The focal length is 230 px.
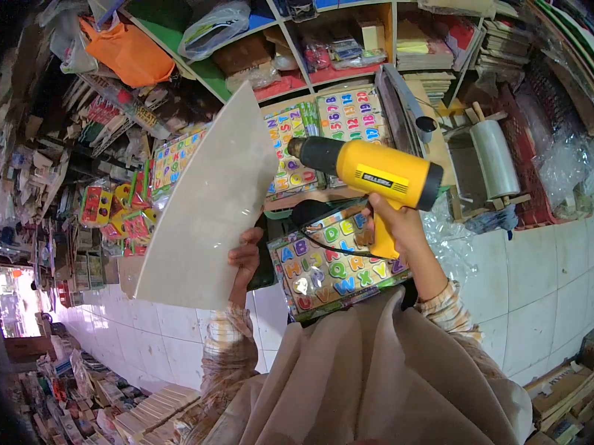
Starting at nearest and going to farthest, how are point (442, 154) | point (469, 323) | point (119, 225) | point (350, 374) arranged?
point (350, 374) → point (469, 323) → point (442, 154) → point (119, 225)

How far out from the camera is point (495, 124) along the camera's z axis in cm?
52.1

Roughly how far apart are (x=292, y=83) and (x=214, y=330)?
0.767 meters

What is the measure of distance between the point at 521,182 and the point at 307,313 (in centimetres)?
96.2

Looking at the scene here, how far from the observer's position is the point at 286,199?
0.676m

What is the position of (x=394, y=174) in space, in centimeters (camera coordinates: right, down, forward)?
(12.6, -6.2, 27.2)

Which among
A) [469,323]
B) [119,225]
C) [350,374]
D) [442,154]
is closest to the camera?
[350,374]

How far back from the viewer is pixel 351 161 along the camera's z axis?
295 millimetres

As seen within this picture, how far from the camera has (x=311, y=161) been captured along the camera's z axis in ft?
1.113

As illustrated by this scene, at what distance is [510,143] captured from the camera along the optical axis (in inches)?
22.97

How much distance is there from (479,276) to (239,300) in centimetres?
95.3

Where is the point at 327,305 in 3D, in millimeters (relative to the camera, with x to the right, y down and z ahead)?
(69, 191, 494)

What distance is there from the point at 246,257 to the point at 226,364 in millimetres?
204

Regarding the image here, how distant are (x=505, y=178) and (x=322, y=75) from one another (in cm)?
72.9

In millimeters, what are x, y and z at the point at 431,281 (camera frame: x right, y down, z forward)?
(212, 93, 307)

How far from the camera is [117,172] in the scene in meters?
1.094

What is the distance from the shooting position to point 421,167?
25.8cm

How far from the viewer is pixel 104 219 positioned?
0.950 meters

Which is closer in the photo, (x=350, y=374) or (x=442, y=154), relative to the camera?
(x=350, y=374)

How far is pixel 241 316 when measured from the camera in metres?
0.370

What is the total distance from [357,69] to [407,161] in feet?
1.844
